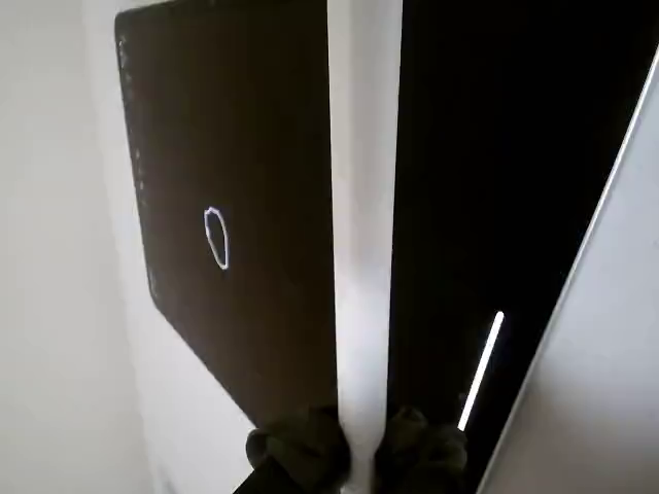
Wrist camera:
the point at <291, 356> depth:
0.169 meters.
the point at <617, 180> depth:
0.068 meters.
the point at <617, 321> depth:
0.074 meters.
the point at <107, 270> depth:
0.414 meters.
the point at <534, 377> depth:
0.088 meters.
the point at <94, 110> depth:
0.350 meters.
